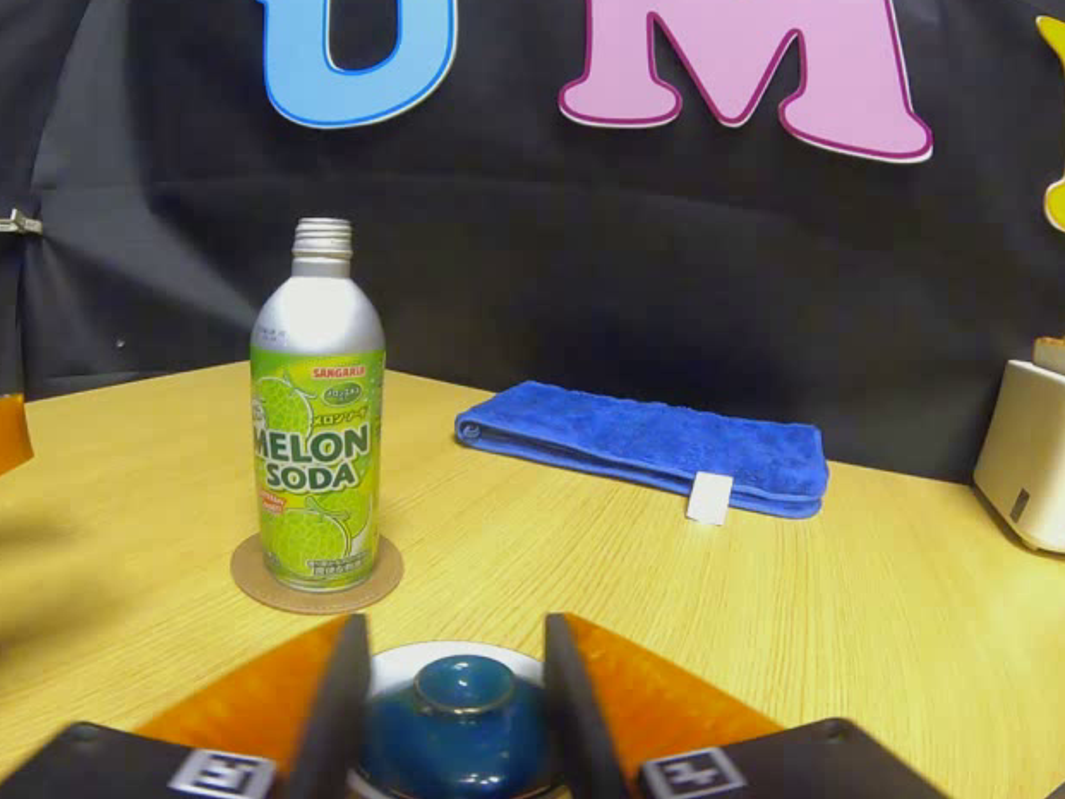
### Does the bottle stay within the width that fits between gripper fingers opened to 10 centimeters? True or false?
true

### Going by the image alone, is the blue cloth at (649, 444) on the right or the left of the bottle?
right

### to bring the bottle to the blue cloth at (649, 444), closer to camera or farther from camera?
farther

